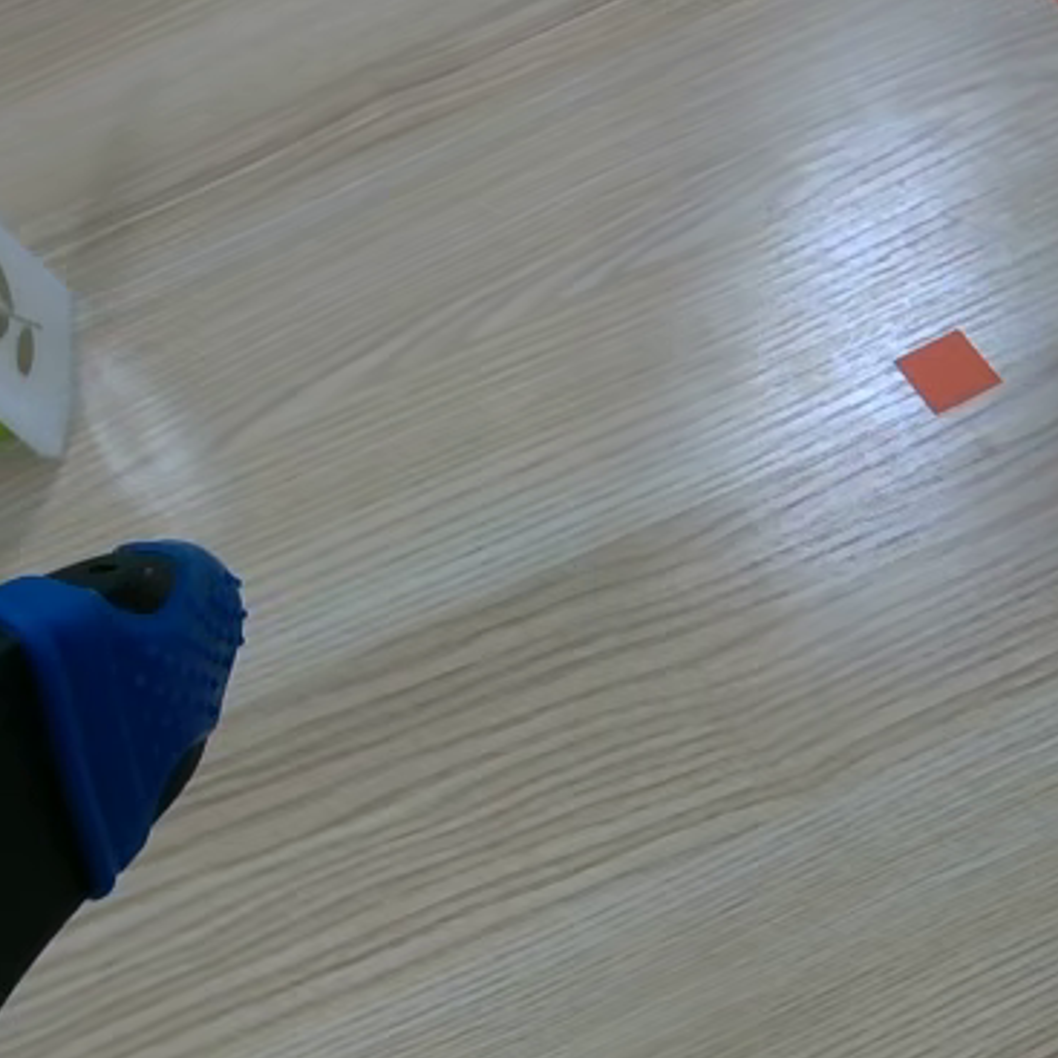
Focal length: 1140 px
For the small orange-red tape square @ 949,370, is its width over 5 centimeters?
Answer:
no
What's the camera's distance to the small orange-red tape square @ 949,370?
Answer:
305 millimeters
